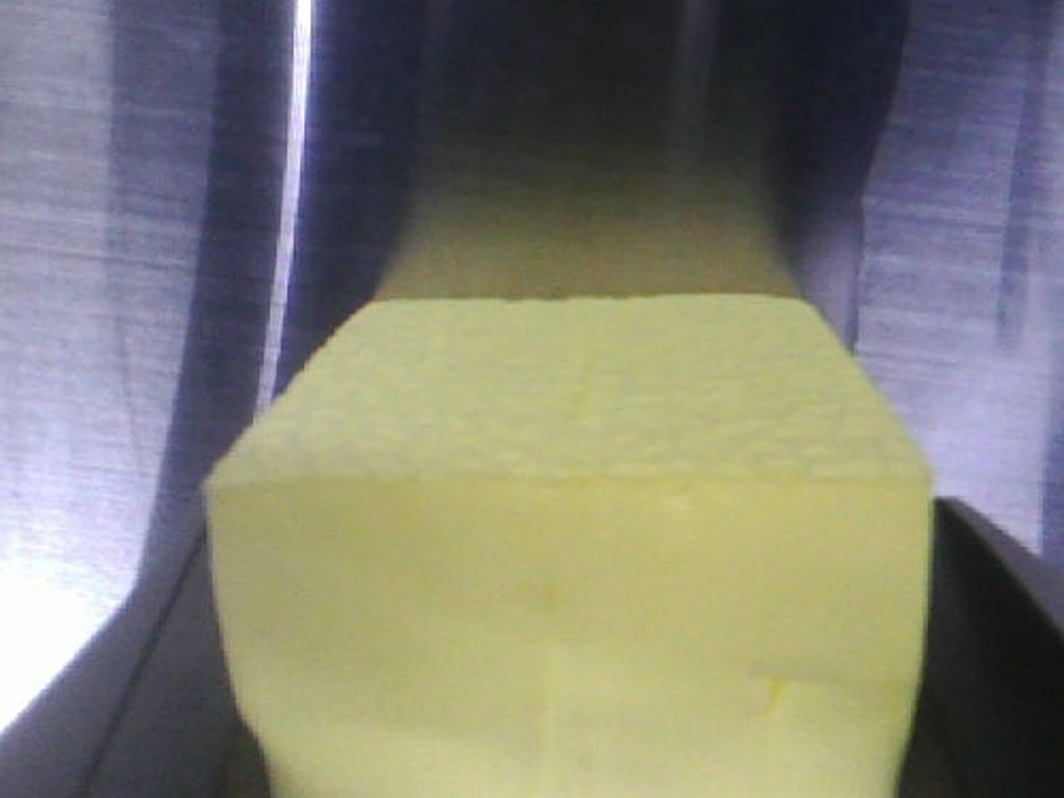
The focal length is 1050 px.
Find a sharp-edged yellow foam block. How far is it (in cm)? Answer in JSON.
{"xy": [569, 569], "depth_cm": 7.2}
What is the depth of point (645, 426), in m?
0.080
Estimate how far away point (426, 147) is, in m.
0.136
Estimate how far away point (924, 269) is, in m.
0.139
